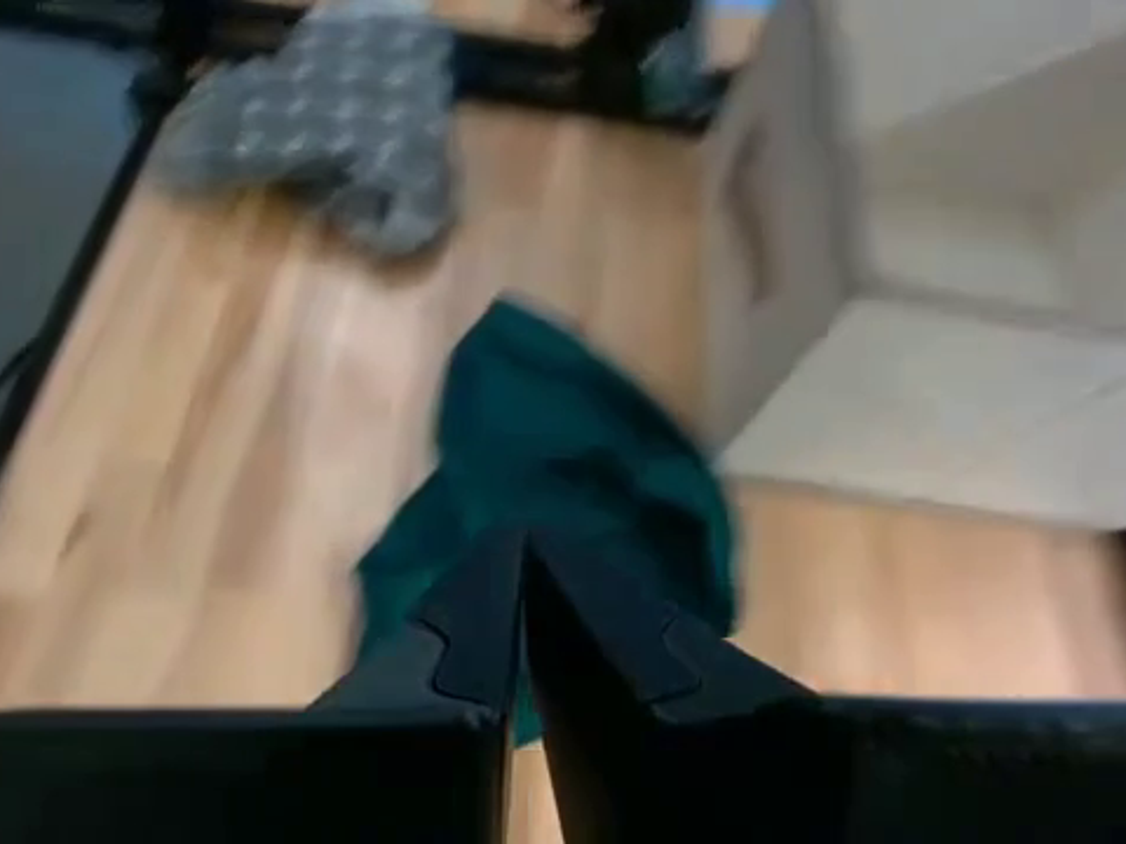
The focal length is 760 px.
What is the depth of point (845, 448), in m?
0.45
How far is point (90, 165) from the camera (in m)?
1.56
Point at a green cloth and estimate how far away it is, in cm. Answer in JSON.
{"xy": [571, 458], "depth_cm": 45.8}
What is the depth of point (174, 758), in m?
0.03
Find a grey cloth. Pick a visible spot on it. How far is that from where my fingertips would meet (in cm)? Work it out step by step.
Where the fingertips would meet: at (526, 554), depth ~ 10.9 cm
Grey cloth: at (320, 118), depth ~ 54.9 cm
Forward = object depth - fingertip depth = 54.9 - 10.9 = 44.0 cm
Right of the fingertips ~ -10.7 cm
Down from the fingertips ~ -24.1 cm
Total distance = sqrt(forward**2 + right**2 + down**2) = sqrt(44.0**2 + (-10.7)**2 + (-24.1)**2) = 51.3 cm
